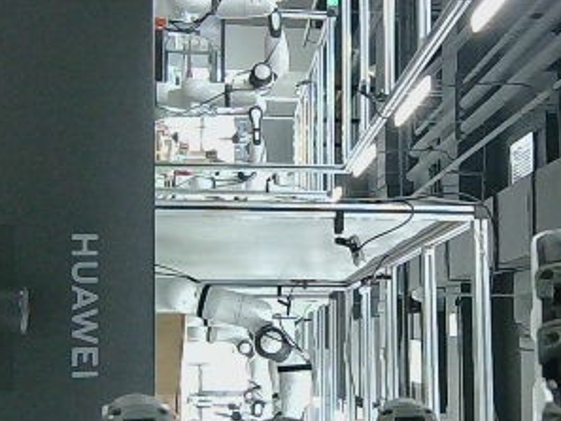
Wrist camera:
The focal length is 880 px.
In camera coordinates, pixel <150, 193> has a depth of 67.6 cm.
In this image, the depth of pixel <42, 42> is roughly 68.2 cm.
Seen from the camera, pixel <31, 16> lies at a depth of 68.4 cm.
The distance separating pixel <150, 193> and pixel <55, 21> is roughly 14.7 cm.
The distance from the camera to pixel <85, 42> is 68.3 cm.
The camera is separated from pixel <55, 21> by 68.4 cm.
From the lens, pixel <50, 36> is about 68.3 cm away.
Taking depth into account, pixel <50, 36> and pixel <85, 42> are 2.7 cm apart.
